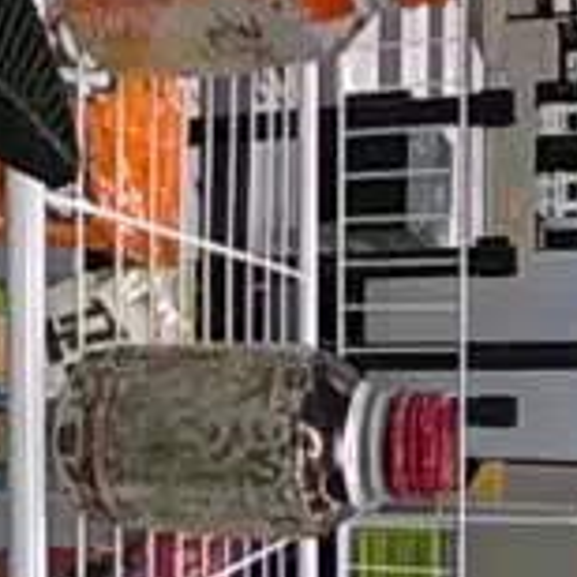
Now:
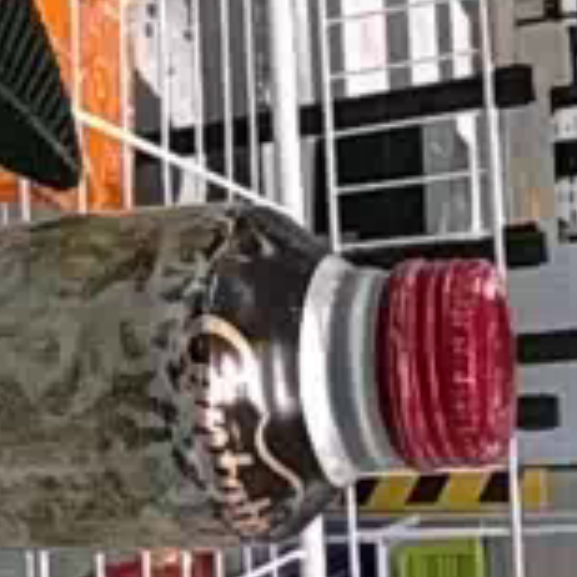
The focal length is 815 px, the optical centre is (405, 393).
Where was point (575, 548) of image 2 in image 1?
[524, 538]
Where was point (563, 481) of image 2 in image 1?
[517, 474]
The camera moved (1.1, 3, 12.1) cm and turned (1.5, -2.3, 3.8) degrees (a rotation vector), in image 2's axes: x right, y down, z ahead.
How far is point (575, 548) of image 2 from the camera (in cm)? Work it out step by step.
Match in image 1: (524, 538)
Lens distortion: small
With the camera's turn undone = (524, 538) rotated by (-1.5, 2.3, -3.8) degrees = (568, 552)
Parallax in x = 568 − 575 = -7 px, too small to triangulate
Estimated depth ≈ 198.0 cm
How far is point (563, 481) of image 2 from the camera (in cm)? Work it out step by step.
Match in image 1: (517, 474)
Lens distortion: small
With the camera's turn undone = (517, 474) rotated by (-1.5, 2.3, -3.8) degrees = (557, 487)
Parallax in x = 557 − 563 = -6 px, too small to triangulate
Estimated depth ≈ 198.0 cm
